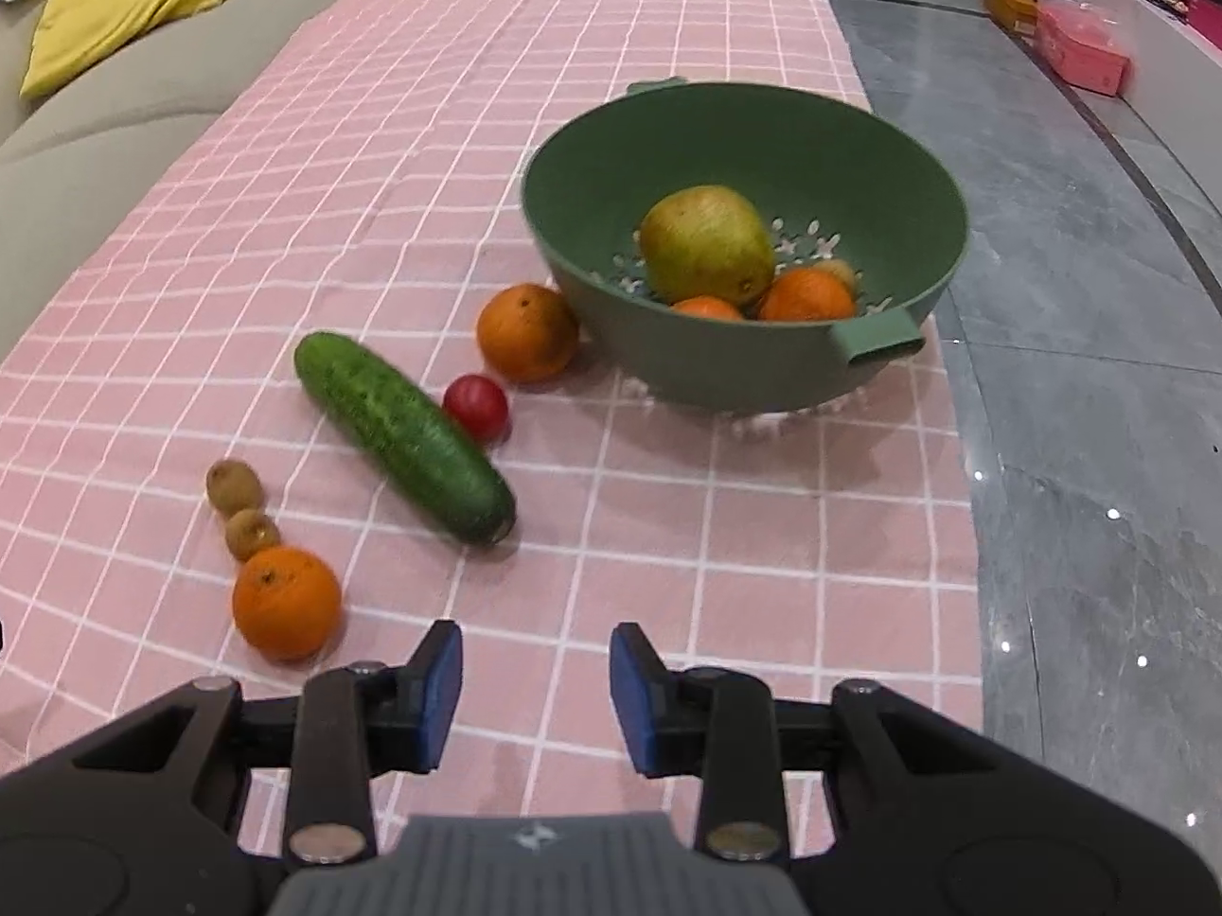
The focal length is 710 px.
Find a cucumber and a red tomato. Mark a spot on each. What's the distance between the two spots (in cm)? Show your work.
Cucumber: at (404, 436), depth ≈ 28.0 cm
Red tomato: at (476, 406), depth ≈ 30.4 cm
Offset in the image plane ≈ 3.0 cm
Depth offset = 30.4 - 28.0 = 2.4 cm
Total distance = sqrt(offset in the image plane^2 + depth offset^2) = sqrt(3.0^2 + 2.4^2) = 3.8 cm
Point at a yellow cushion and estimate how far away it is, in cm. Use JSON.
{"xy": [122, 4], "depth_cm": 95.0}
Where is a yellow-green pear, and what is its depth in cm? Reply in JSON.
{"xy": [706, 241], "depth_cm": 29.3}
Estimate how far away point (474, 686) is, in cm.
25.3
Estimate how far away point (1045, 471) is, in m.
0.699
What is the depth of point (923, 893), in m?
0.046
